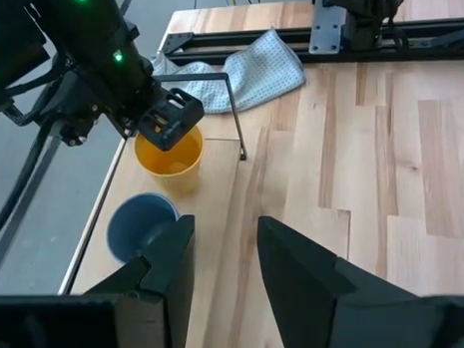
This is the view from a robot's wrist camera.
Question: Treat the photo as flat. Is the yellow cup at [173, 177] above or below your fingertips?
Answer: above

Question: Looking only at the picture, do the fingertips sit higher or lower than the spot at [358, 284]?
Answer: higher

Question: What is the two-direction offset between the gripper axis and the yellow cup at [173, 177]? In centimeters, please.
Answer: left: 4 centimeters, then down: 9 centimeters

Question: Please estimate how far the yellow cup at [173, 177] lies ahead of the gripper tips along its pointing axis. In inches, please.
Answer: roughly 11 inches

